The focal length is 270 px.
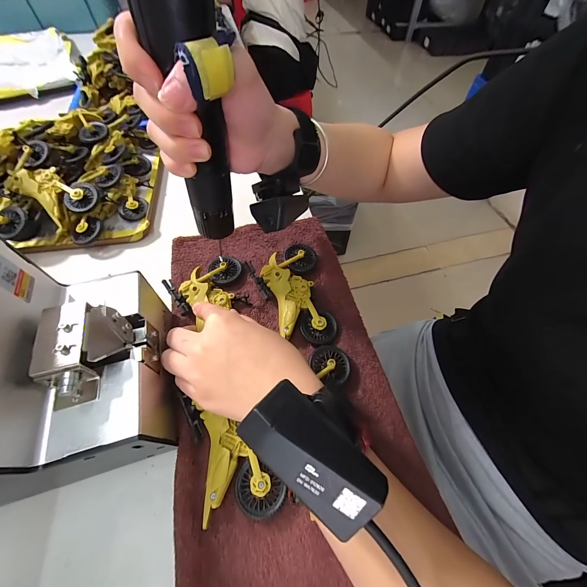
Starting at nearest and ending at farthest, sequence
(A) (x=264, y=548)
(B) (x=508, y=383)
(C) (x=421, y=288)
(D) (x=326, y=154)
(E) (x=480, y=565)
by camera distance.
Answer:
(E) (x=480, y=565) → (A) (x=264, y=548) → (D) (x=326, y=154) → (B) (x=508, y=383) → (C) (x=421, y=288)

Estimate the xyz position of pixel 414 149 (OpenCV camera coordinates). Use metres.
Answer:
(0.128, -0.153, 0.289)

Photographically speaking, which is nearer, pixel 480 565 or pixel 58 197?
pixel 480 565

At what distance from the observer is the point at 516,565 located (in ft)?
0.963

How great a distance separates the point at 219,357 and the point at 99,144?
1.220 feet

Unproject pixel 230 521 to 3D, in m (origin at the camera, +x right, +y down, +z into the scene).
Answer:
(-0.045, 0.163, 0.195)

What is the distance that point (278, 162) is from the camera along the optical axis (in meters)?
0.233

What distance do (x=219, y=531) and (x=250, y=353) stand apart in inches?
5.00

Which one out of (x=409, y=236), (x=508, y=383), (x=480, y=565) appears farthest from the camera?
(x=409, y=236)

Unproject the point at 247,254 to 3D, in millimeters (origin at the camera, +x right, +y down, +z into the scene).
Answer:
(-55, -46, 322)

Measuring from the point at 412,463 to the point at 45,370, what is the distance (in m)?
0.258

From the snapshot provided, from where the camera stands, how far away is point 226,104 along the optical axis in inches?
6.66

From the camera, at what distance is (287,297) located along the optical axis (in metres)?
0.279

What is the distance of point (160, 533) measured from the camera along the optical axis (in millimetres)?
198

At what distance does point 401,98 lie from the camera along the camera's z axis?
7.550 ft

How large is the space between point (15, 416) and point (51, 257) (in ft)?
0.799

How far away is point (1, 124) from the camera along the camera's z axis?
0.501 metres

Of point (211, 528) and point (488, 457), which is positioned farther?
point (488, 457)

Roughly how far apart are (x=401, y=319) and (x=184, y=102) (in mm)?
1208

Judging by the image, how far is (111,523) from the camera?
0.197 meters

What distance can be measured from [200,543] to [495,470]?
1.007 feet

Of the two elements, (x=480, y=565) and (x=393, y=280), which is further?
(x=393, y=280)

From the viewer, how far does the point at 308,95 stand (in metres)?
1.182
